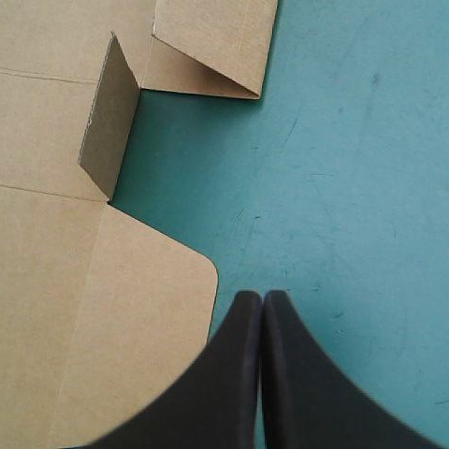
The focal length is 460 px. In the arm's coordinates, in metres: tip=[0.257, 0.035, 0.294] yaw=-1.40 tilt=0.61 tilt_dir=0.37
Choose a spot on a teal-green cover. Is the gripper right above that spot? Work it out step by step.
Teal-green cover: at (407, 187)
Going straight down, the gripper lands at: (296, 316)
Gap right in the image ≈ 0.082 m
Gap up in the image ≈ 0.095 m
Image right, in the arm's axes = (cos(yaw), sin(yaw)) = (cos(-1.40), sin(-1.40)) = (0.170, -0.985)
Image up, in the arm's axes = (-sin(yaw), cos(yaw)) = (0.985, 0.170)
Move = gap right * image right + gap up * image up = 0.082 * (0.170, -0.985) + 0.095 * (0.985, 0.170) = (0.108, -0.065) m
Target = tip + move = (0.257, 0.035) + (0.108, -0.065) = (0.365, -0.030) m
Length of the move = sqrt(0.108^2 + (-0.065)^2) = 0.126 m
Lined up (within 0.02 m)? 0.126 >= 0.02, so no
